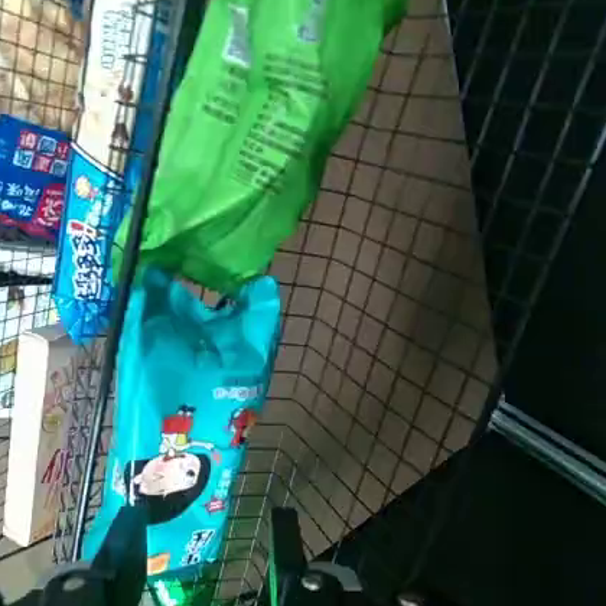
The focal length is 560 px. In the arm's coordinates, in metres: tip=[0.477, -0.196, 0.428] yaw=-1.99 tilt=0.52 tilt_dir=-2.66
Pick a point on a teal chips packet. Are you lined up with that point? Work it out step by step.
Teal chips packet: at (176, 419)
Going straight down, the gripper lands at: (172, 461)
Error right in the picture ≈ 0.002 m
Error up in the picture ≈ 0.016 m
Picture right, in the arm's axes = (cos(yaw), sin(yaw)) = (cos(-1.99), sin(-1.99)) = (-0.407, -0.913)
Picture up, in the arm's axes = (-sin(yaw), cos(yaw)) = (0.913, -0.407)
Move = error right · picture right + error up · picture up = 0.002 · (-0.407, -0.913) + 0.016 · (0.913, -0.407) = (0.014, -0.008) m
Goal = tip + move = (0.477, -0.196) + (0.014, -0.008) = (0.491, -0.204) m
Length of the move = √(0.014² + (-0.008)²) = 0.016 m
Lined up (within 0.02 m)? 0.016 < 0.02, so yes
